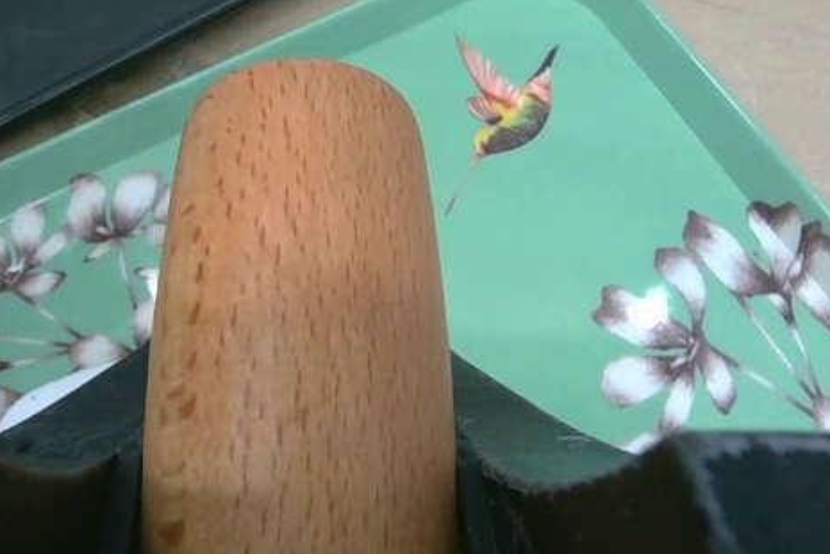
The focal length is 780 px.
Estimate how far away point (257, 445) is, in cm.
7.1
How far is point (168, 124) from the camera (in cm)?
29.7
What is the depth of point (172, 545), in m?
0.067
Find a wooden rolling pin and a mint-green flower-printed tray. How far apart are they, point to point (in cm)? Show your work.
Wooden rolling pin: pixel (298, 419), depth ≈ 7.2 cm
Mint-green flower-printed tray: pixel (672, 299), depth ≈ 26.2 cm
Difference in the image plane ≈ 12.5 cm
Depth difference = 26.2 - 7.2 = 19.0 cm
Straight-line distance = √(difference in the image plane² + depth difference²) = √(12.5² + 19.0²) = 22.7 cm
